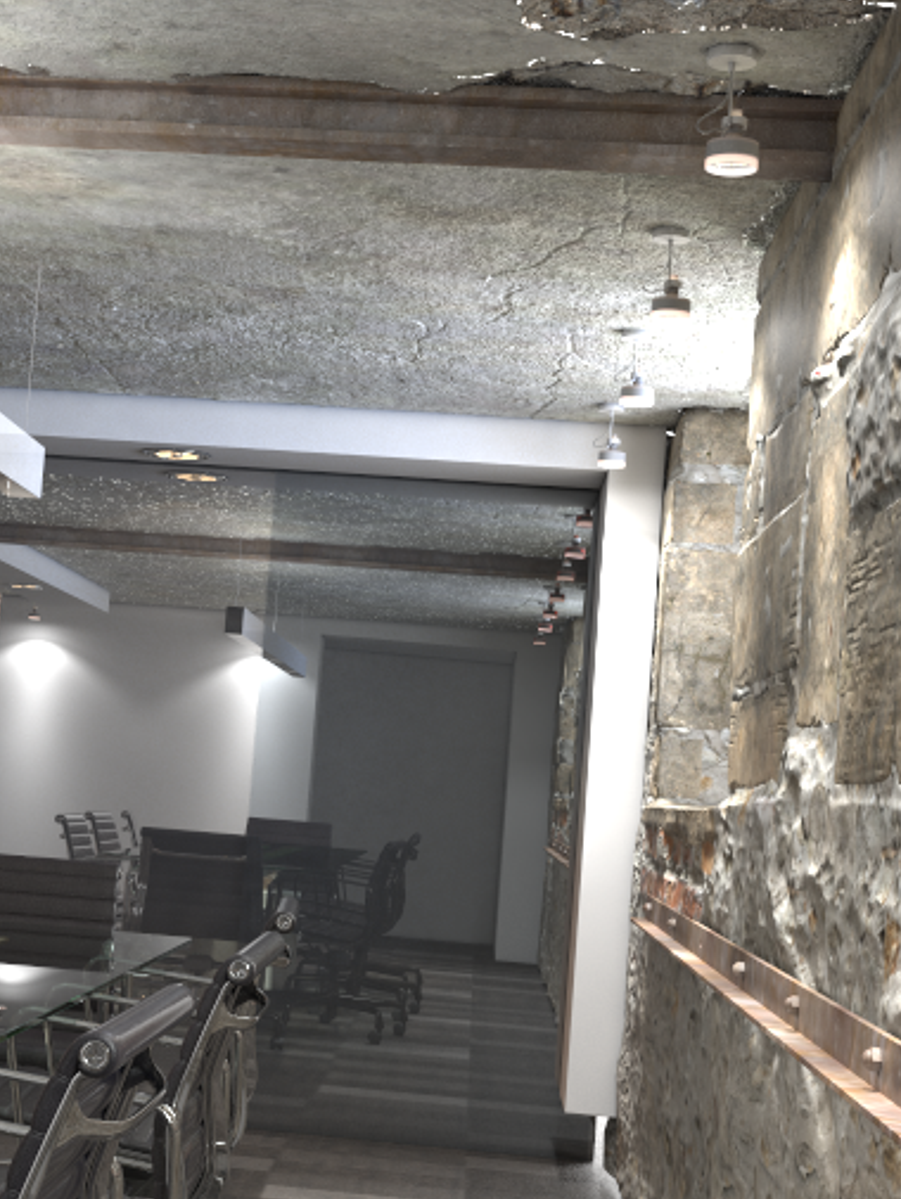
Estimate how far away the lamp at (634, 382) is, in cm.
484.7
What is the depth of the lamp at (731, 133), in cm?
302.2
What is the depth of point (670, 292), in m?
3.94
